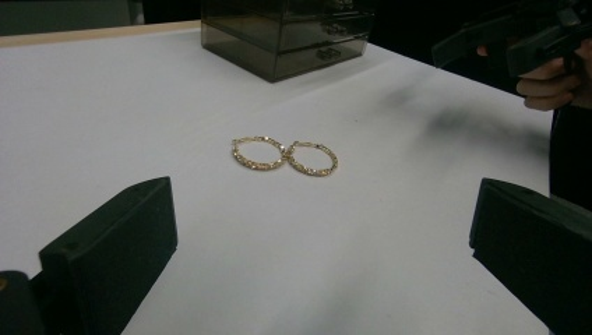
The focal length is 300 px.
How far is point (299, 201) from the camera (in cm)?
21.7
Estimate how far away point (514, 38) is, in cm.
30.4
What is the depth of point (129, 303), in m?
0.070
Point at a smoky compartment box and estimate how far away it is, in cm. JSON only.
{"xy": [284, 38], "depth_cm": 33.1}
